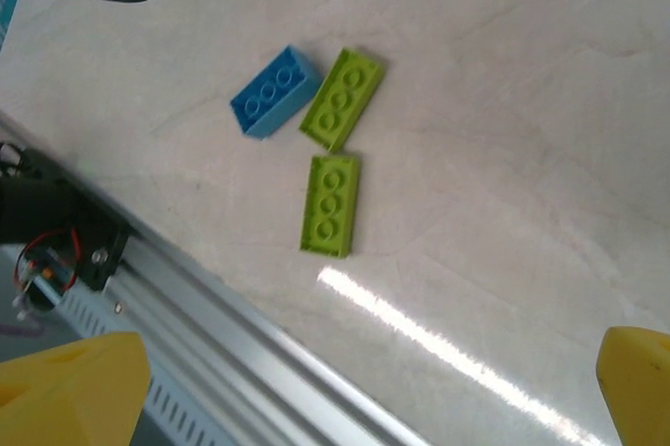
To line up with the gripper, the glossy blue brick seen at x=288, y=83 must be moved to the right in this image.
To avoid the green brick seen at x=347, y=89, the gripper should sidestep right.
